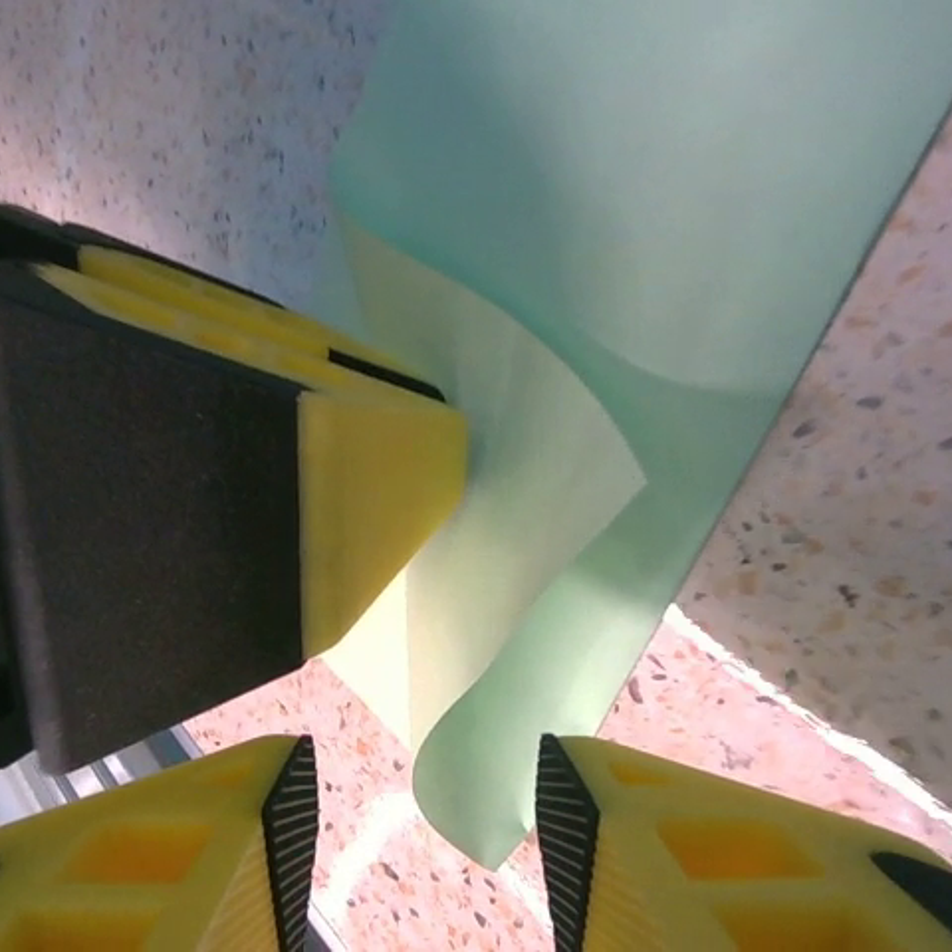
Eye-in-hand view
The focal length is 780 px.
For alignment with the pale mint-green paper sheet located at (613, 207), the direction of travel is right.
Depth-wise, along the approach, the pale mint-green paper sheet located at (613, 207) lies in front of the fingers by 5.4 cm.
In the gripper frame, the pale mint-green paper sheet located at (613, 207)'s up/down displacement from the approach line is 5.8 cm up.
